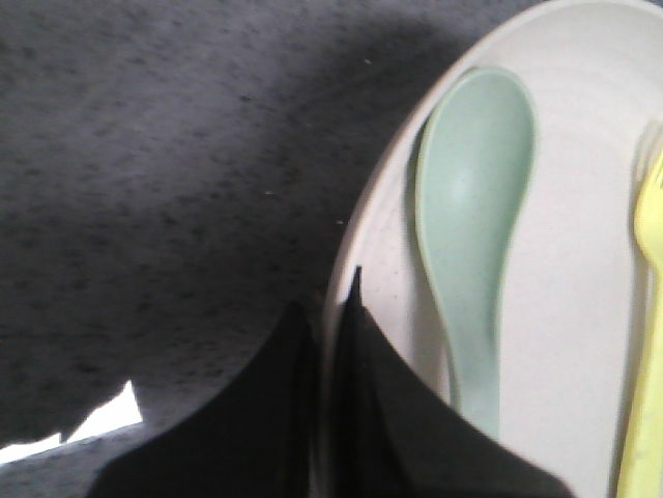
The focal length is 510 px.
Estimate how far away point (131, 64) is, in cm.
16.7
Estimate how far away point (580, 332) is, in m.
0.20
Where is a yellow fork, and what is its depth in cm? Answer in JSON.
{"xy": [647, 312], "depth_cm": 21.5}
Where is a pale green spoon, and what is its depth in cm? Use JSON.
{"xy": [471, 218], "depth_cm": 16.4}
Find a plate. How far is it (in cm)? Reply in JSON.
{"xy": [580, 270], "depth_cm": 19.3}
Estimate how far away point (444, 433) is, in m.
0.07
